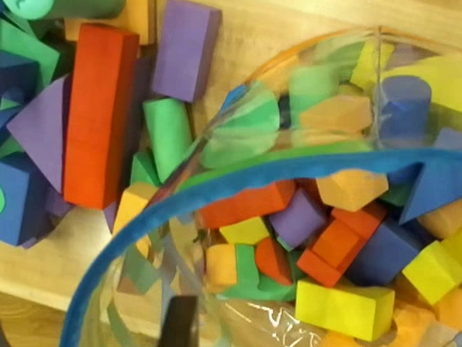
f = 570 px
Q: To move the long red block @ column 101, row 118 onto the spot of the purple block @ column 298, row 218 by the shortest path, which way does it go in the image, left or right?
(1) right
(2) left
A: (1) right
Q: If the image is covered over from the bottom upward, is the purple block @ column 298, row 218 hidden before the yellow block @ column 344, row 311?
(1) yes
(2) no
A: (2) no
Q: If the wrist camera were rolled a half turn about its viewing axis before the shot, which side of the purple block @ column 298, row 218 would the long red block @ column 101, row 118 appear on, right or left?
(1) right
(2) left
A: (1) right
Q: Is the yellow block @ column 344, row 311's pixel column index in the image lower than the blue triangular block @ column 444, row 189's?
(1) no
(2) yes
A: (2) yes
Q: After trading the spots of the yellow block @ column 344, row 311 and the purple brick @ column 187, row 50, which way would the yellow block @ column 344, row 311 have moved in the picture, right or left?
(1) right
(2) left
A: (2) left
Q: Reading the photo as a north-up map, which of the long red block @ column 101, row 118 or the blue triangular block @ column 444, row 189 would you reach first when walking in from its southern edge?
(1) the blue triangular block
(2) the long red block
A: (1) the blue triangular block
